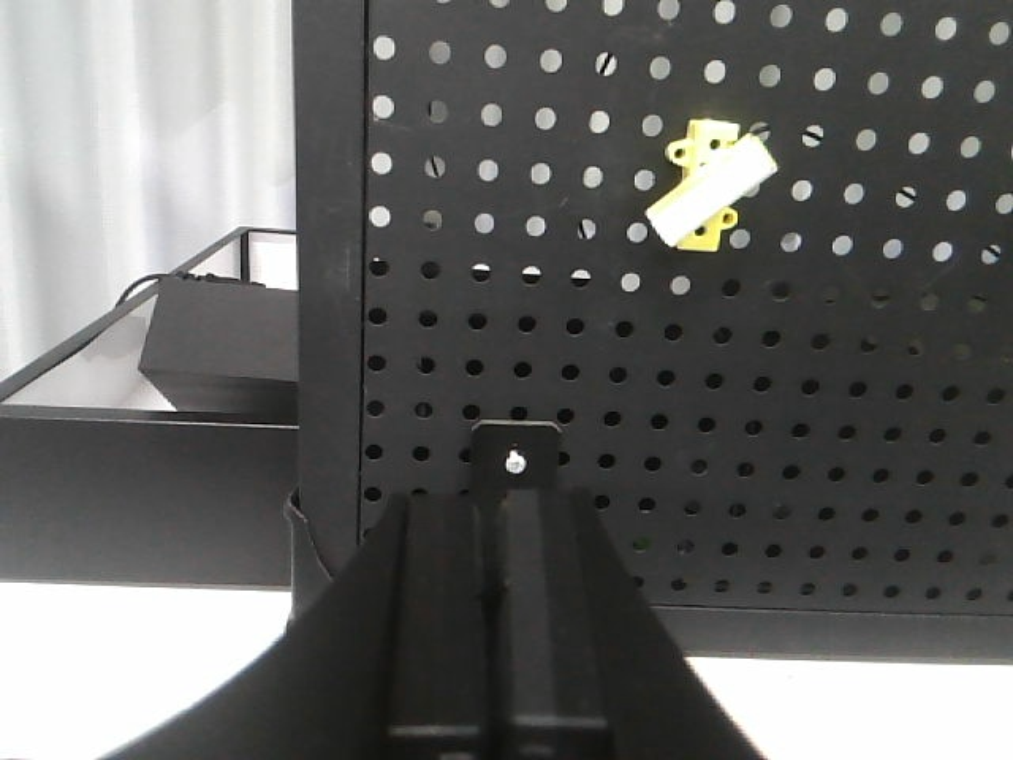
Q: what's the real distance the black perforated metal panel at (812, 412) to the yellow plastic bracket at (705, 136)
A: Approximately 100mm
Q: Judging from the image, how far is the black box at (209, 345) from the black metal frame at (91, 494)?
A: Approximately 71mm
